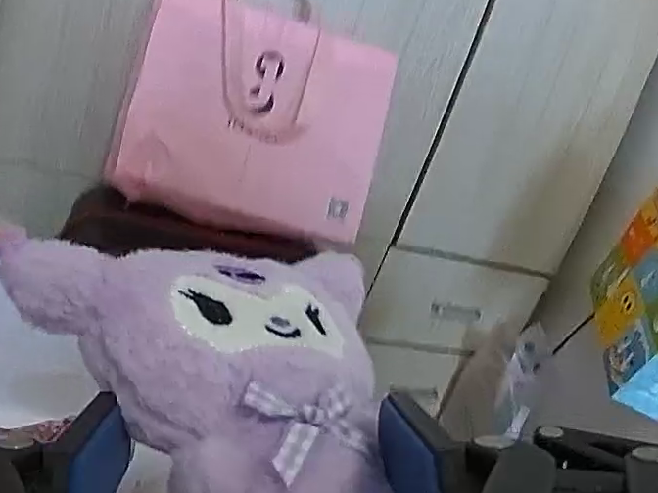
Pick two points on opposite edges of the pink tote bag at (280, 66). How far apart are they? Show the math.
Real size ≈ 31.2 cm
Edges: (150, 30), (390, 97)
Size in pixels = √((390 - 150)² + (97 - 30)²) = 249 px
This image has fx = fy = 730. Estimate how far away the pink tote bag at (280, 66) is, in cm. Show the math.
Depth = focal length · real size / size in pixels = 730 · 31.2 / 249 = 91.5 cm
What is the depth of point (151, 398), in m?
0.142
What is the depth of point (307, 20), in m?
0.948
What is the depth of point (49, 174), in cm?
99.5
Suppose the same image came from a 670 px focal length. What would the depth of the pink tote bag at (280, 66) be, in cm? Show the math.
Depth = focal length · real size / size in pixels = 670 · 31.2 / 249 = 84.0 cm
